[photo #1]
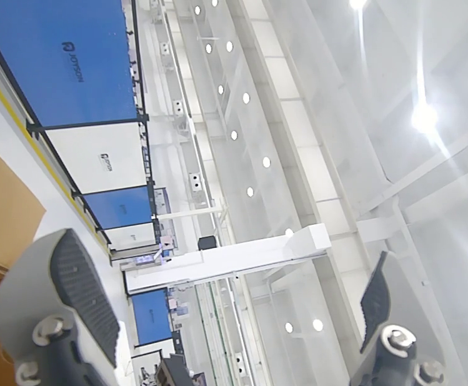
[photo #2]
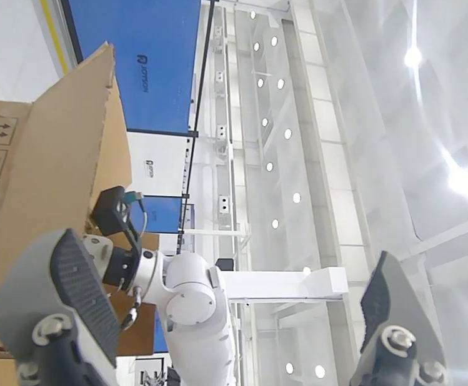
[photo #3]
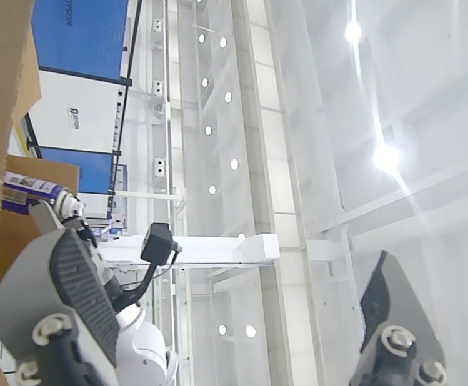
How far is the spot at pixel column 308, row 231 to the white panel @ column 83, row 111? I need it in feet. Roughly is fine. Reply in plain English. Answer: The distance separating the spot at pixel column 308, row 231 and the white panel @ column 83, row 111 is roughly 13 feet.
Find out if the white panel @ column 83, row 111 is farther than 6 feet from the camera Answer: Yes.
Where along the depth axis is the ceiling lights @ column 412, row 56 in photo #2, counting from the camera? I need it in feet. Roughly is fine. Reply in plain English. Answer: Measured from the camera, the ceiling lights @ column 412, row 56 in photo #2 is 15 feet away.
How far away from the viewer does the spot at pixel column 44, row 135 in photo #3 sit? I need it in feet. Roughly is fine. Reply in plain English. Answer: From where the picture was taken, the spot at pixel column 44, row 135 in photo #3 is about 12 feet away.
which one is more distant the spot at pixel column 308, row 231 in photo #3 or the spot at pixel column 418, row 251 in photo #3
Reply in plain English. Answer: When the spot at pixel column 308, row 231 in photo #3 and the spot at pixel column 418, row 251 in photo #3 are compared by camera distance, the farther is the spot at pixel column 308, row 231 in photo #3.
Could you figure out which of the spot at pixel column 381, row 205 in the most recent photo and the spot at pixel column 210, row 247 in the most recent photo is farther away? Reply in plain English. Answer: Looking at the spot at pixel column 381, row 205 in the most recent photo and the spot at pixel column 210, row 247 in the most recent photo, the one further back is the spot at pixel column 210, row 247 in the most recent photo.
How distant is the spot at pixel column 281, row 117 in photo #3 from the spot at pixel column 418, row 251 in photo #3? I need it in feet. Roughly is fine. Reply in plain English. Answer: A straight line from the spot at pixel column 418, row 251 in photo #3 to the spot at pixel column 281, row 117 in photo #3 would be 11 feet long.
